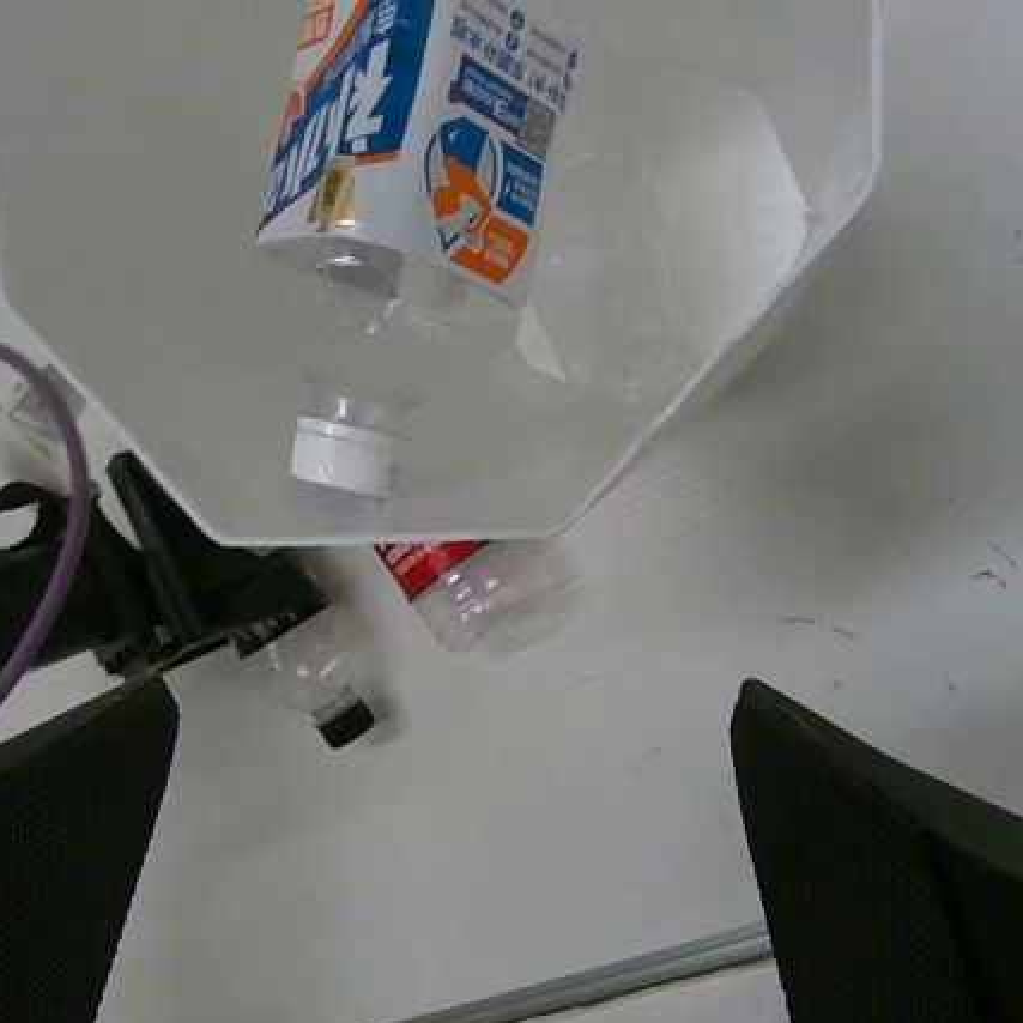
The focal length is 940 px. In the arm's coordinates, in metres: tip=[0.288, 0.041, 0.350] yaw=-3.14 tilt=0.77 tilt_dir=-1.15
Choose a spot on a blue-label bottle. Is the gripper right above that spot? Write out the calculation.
Blue-label bottle: at (415, 118)
Going straight down, the gripper lands at: (729, 500)
Gap right in the picture: about -0.045 m
Gap up in the picture: about 0.110 m
Picture right, in the arm's axes = (cos(yaw), sin(yaw)) = (cos(-3.14), sin(-3.14)) = (-1.000, -0.002)
Picture up, in the arm's axes = (-sin(yaw), cos(yaw)) = (0.002, -1.000)
Move = gap right * picture right + gap up * picture up = -0.045 * (-1.000, -0.002) + 0.110 * (0.002, -1.000) = (0.045, -0.110) m
Target = tip + move = (0.288, 0.041) + (0.045, -0.110) = (0.333, -0.069) m
Distance to move = sqrt(0.045^2 + (-0.110)^2) = 0.119 m
Lined up (within 0.02 m)? 0.119 >= 0.02, so no
